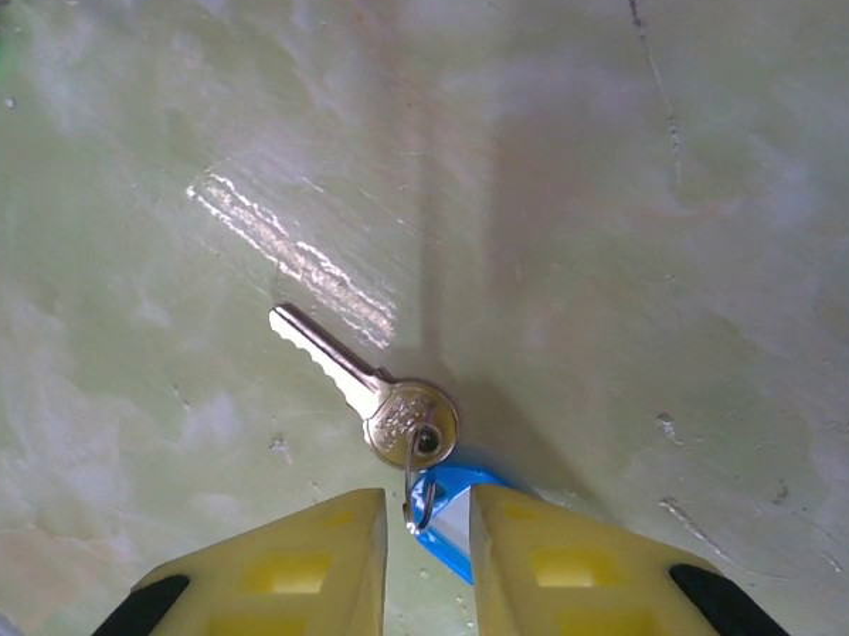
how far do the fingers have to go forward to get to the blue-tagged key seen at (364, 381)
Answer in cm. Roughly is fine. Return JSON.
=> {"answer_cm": 2}
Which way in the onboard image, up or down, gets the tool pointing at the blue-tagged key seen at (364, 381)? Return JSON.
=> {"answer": "up"}
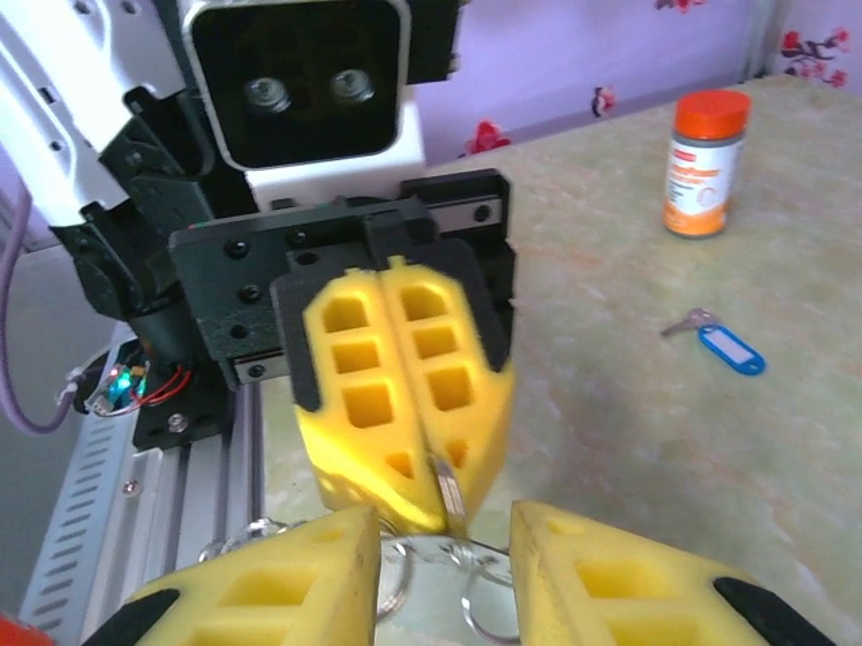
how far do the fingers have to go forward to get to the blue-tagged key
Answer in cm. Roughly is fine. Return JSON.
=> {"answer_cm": 24}
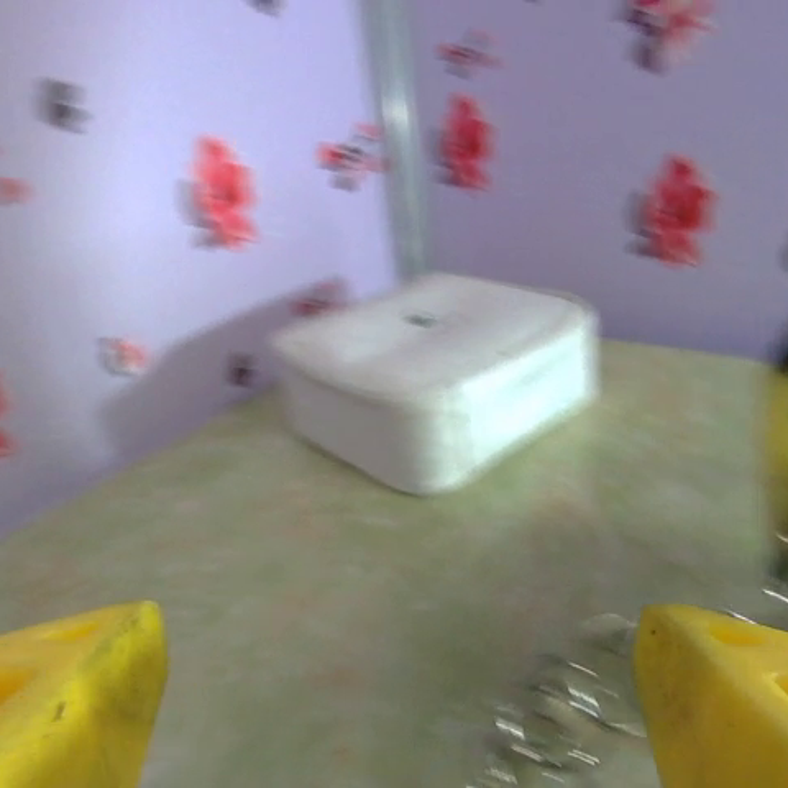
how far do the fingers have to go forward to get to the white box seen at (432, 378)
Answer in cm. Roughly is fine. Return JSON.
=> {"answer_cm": 38}
